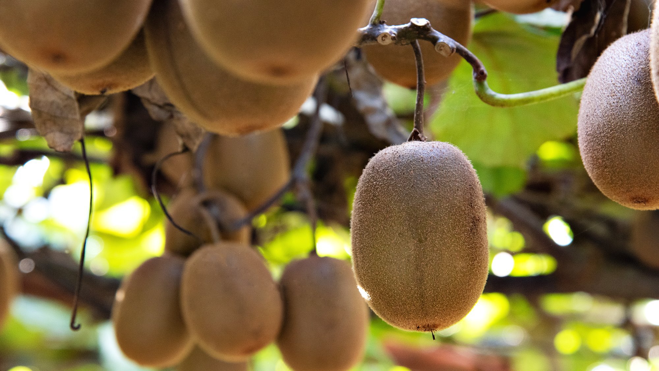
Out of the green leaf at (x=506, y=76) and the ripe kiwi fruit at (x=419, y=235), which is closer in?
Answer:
The ripe kiwi fruit.
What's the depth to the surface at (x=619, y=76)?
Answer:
34.3 centimetres.
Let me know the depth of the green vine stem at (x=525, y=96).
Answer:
37.5 centimetres.
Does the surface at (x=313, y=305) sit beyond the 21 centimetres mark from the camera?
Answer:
Yes.
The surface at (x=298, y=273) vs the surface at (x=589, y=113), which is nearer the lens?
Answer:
The surface at (x=589, y=113).
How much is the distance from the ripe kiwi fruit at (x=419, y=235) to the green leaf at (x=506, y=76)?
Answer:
17.7 centimetres.
